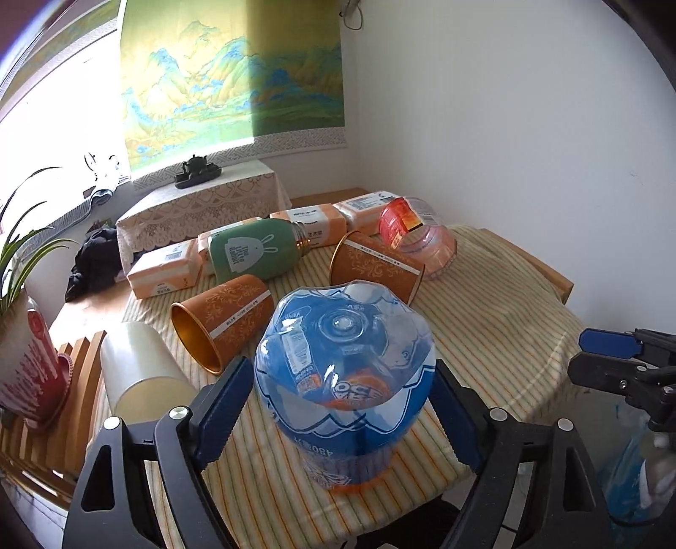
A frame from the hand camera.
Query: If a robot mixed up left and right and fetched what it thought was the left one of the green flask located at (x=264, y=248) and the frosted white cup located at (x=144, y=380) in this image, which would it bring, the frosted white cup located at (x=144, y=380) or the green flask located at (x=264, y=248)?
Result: The green flask
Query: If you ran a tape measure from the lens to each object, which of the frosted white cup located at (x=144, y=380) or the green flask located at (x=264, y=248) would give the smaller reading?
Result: The frosted white cup
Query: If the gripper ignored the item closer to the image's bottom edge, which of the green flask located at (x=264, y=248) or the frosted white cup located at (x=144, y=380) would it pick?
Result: The green flask
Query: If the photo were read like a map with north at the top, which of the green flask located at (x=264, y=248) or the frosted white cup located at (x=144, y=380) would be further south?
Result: The frosted white cup
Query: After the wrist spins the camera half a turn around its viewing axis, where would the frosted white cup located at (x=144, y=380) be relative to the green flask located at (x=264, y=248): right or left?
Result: Right
